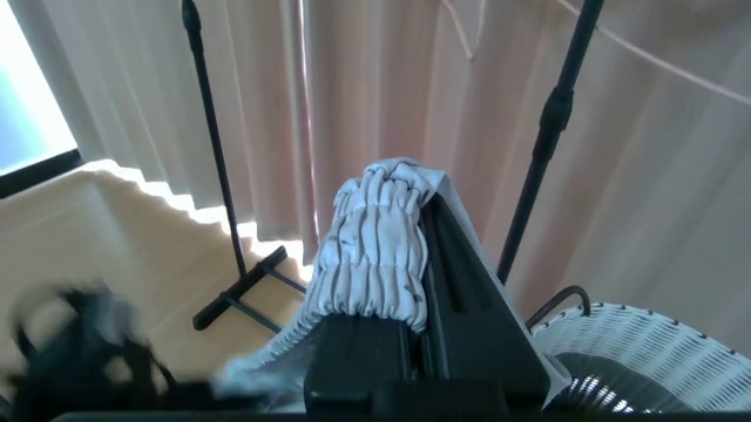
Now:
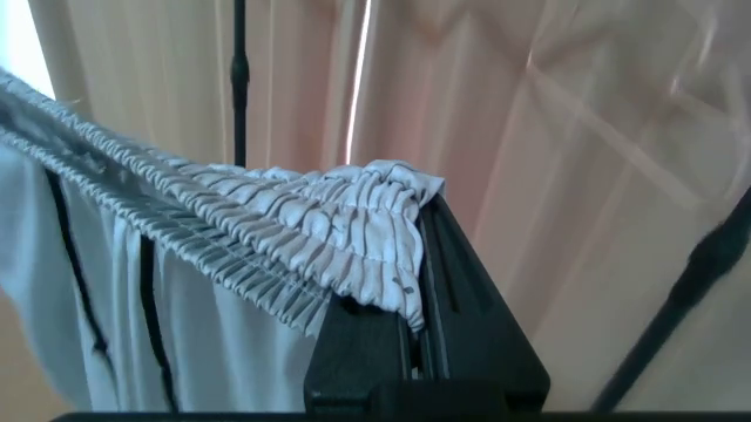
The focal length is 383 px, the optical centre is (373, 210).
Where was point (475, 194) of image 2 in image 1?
[417, 109]
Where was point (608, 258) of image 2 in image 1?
[530, 152]
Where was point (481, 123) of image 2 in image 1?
[411, 42]
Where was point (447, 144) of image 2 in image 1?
[385, 65]
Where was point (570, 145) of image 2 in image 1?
[481, 51]
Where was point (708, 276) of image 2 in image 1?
[552, 136]
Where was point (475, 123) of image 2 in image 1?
[406, 42]
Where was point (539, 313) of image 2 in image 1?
[483, 211]
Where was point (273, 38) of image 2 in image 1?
out of view
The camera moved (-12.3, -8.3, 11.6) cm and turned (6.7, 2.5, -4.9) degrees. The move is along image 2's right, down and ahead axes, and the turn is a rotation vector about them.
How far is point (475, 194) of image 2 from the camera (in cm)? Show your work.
In image 1: (417, 109)
Lens distortion: small
Corrected for the turn = (417, 109) rotated by (-6.7, -2.5, 4.9) degrees = (406, 159)
Shift in x = 406 - 475 = -69 px
Pixels from centre = 406 - 373 = 33 px
Depth = (focal length × move right - pixels from centre × move ahead) / shift = (383 × (-12.3) - 33 × 11.6) / (-69) = (-4710.9 - 382.8) / (-69) = -5093.7 / (-69) = 73.8 cm
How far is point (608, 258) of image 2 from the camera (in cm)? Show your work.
In image 1: (530, 152)
Lens distortion: small
Corrected for the turn = (530, 152) rotated by (-6.7, -2.5, 4.9) degrees = (512, 210)
Shift in x = 512 - 608 = -96 px
Pixels from centre = 512 - 373 = 139 px
Depth = (focal length × move right - pixels from centre × move ahead) / shift = (383 × (-12.3) - 139 × 11.6) / (-96) = (-4710.9 - 1612.4) / (-96) = -6323.3 / (-96) = 65.9 cm
